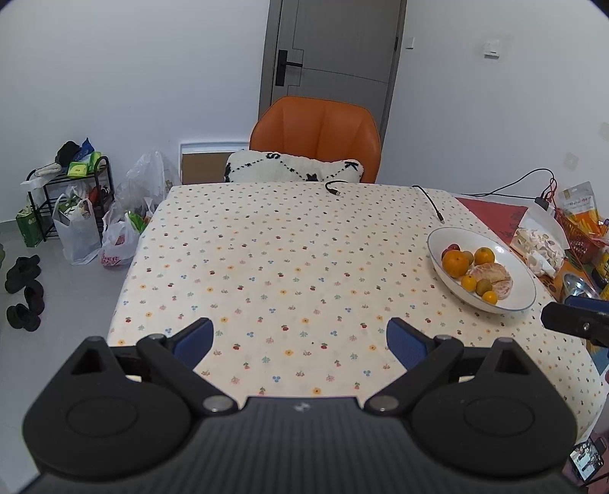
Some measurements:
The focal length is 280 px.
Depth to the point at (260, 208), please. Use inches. 20.1 in.
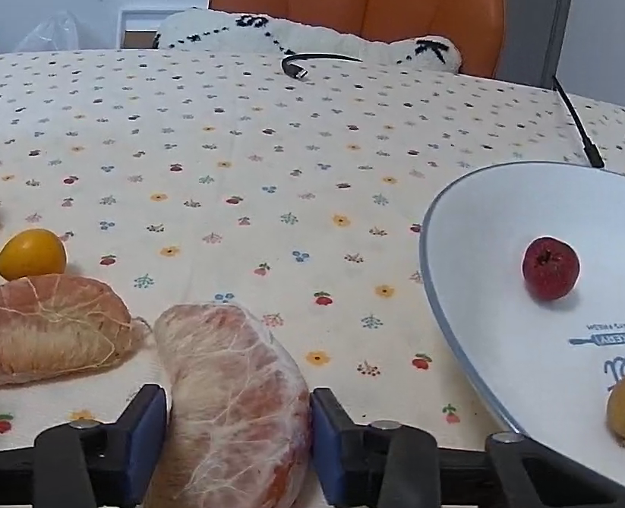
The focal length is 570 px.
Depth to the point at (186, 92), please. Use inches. 15.6 in.
